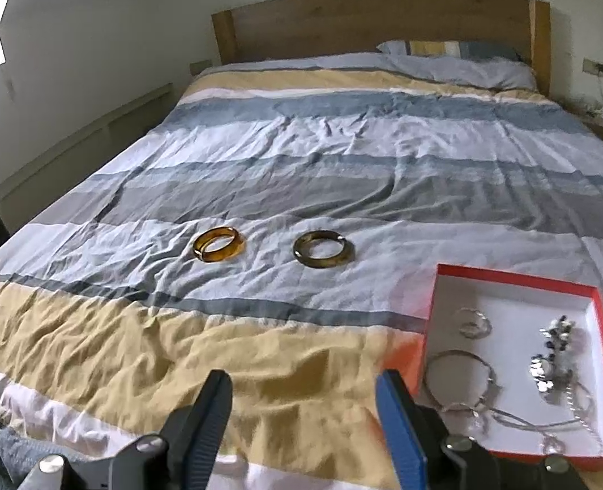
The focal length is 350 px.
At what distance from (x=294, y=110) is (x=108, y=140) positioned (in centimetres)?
117.1

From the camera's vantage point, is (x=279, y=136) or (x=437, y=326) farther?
(x=279, y=136)

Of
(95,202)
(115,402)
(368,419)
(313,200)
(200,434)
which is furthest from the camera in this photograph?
(95,202)

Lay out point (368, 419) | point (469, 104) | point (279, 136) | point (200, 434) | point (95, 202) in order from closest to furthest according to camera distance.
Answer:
point (200, 434) → point (368, 419) → point (95, 202) → point (279, 136) → point (469, 104)

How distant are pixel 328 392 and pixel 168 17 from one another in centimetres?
236.3

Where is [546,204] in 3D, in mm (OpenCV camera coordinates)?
(419, -83, 487)

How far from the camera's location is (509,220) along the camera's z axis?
1.513 feet

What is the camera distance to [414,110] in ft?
3.281

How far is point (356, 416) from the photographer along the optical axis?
0.272 meters

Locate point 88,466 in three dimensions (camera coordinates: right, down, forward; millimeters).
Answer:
(-54, 54, 62)

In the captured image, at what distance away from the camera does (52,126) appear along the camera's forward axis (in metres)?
1.282

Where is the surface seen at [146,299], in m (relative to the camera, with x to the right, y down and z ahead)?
(-0.214, 0.071, 0.442)

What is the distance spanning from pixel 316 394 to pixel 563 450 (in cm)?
24.5

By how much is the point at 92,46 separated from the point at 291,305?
1.892 metres

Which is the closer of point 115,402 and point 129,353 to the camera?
point 115,402

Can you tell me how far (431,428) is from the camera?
7.9 centimetres

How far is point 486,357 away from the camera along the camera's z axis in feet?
0.989

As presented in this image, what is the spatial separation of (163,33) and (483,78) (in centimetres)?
189.6

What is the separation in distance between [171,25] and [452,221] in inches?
86.46

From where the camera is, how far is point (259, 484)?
23.0 cm

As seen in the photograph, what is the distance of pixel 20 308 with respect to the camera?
1.544 feet

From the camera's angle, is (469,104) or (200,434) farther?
(469,104)

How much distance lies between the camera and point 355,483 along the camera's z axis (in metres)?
0.224
